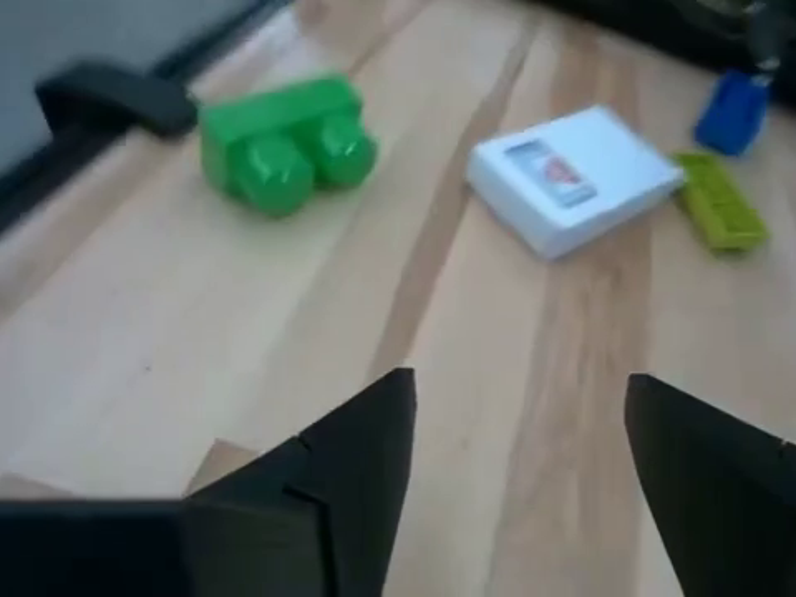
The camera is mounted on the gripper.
[request] If this photo were flipped left-to-right, on which side would the flat lime brick at pixel column 720, row 198 appear, left or right?
(A) right
(B) left
[reply] B
[request] Swiping the green brick at pixel column 286, row 141 away from the gripper: right or left, from the camera's view?
(A) right
(B) left
[reply] B
[request] Starting at the middle of the photo, does the path to the blue brick at pixel column 733, row 108 head towards or away from the right border?
(A) away from
(B) towards
[reply] B
[request] Suppose a hand presses on the camera-view right side of the green brick at pixel column 286, row 141 and shoves it sideways; will the green brick at pixel column 286, row 141 go away from the gripper or toward the gripper?
(A) away from the gripper
(B) toward the gripper
[reply] A
[request] Were the blue brick at pixel column 733, row 108 dragged directly toward the gripper, would it drift right or left in this view?
(A) left
(B) right
[reply] A
